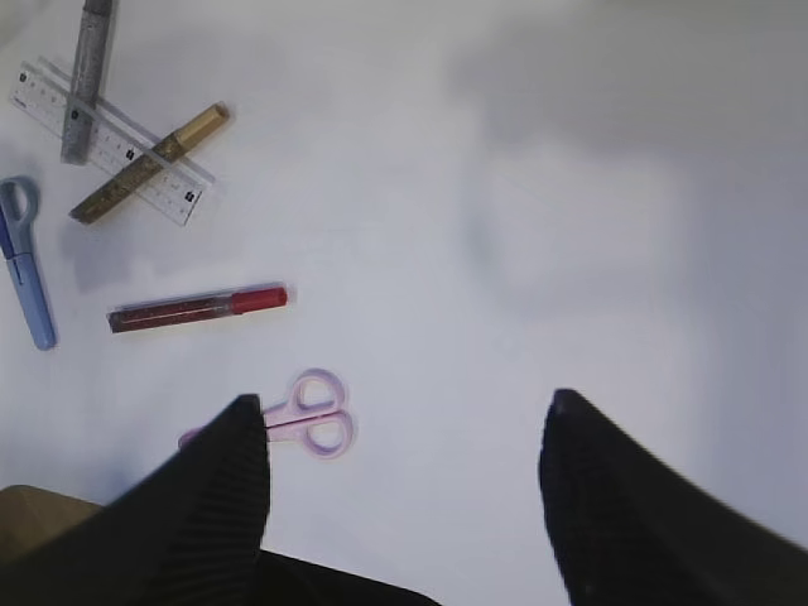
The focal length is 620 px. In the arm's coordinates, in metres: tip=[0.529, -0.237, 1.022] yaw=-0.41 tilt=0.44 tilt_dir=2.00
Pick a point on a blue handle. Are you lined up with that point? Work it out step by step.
Blue handle: pixel (20, 265)
Where the gripper would land: (531, 269)
Error right in the image ~ -0.355 m
Error up in the image ~ -0.010 m
Image right, in the arm's axes = (cos(yaw), sin(yaw)) = (cos(-0.41), sin(-0.41)) = (0.917, -0.399)
Image up, in the arm's axes = (-sin(yaw), cos(yaw)) = (0.399, 0.917)
Move = error right * image right + error up * image up = -0.355 * (0.917, -0.399) + (-0.010) * (0.399, 0.917) = (-0.330, 0.132) m
Target = tip + move = (0.529, -0.237) + (-0.330, 0.132) = (0.199, -0.105) m
Distance to move = sqrt((-0.330)**2 + 0.132**2) = 0.355 m
Lined up (within 0.02 m)? 0.355 >= 0.02, so no
